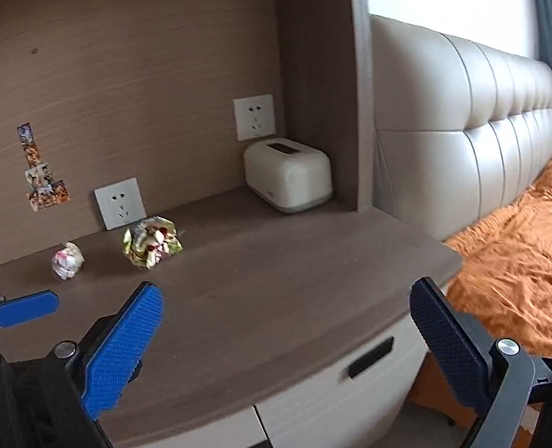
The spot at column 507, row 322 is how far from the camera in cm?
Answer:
52.6 centimeters
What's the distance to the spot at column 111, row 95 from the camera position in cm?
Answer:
44.6 centimeters
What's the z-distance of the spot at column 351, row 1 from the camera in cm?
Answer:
34.5 centimeters
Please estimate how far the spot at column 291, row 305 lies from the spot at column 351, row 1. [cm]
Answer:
41.9 centimeters
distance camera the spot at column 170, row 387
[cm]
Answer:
25.3 centimeters
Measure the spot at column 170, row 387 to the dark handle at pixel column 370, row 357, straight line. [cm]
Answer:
24.5 centimeters
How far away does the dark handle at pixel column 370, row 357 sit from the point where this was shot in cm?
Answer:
35.8 centimeters
